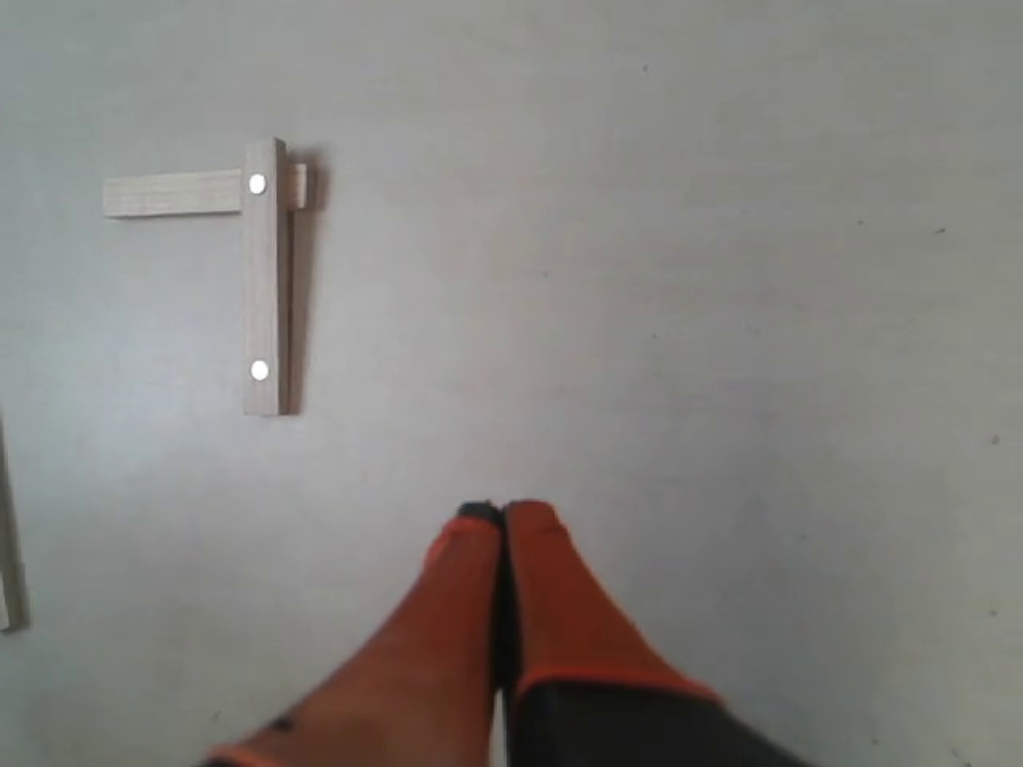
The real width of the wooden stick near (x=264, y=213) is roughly 1.8 centimetres.
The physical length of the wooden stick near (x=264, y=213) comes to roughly 10.7 centimetres.
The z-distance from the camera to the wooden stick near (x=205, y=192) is 32.8 centimetres.
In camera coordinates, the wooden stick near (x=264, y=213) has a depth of 31.0 centimetres.
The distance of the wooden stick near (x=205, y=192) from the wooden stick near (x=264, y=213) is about 3.7 centimetres.
